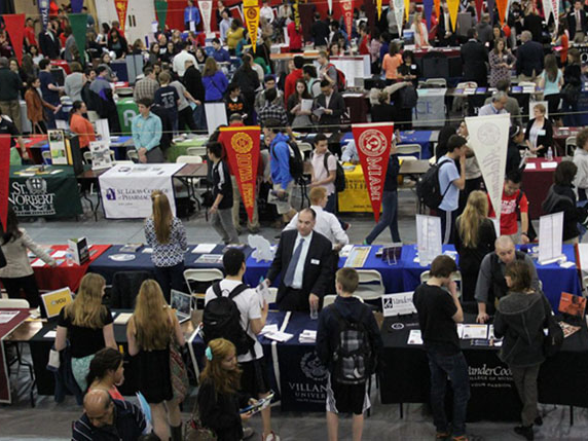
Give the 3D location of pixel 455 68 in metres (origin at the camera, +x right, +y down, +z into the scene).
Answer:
(3.18, -2.99, 16.46)

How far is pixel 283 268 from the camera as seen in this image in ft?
20.6

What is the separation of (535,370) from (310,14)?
18417 mm

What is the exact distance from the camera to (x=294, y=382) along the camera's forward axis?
588 cm

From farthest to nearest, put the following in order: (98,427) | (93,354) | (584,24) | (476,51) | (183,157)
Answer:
(584,24) → (476,51) → (183,157) → (93,354) → (98,427)

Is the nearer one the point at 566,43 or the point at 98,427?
the point at 98,427

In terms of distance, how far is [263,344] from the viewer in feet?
19.1

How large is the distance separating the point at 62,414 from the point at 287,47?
15310 mm

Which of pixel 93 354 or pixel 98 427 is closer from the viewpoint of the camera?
pixel 98 427

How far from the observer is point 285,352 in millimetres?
5809

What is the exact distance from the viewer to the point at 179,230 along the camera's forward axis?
6.89 metres

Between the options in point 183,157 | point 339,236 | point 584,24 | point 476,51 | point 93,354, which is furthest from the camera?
point 584,24

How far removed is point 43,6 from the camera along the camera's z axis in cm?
2195

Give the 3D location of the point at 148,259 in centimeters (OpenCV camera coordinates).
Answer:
(-135, 36, 777)

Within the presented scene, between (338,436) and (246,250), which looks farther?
(246,250)

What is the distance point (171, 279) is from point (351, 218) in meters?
3.65

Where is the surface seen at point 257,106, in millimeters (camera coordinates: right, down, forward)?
(-535, -1672, 12273)

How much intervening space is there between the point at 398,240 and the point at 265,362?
133 inches

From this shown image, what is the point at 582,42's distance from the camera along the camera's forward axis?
56.5 ft

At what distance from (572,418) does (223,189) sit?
4.19 metres

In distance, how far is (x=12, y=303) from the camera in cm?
686

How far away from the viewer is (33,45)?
19.9m

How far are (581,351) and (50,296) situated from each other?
389 centimetres
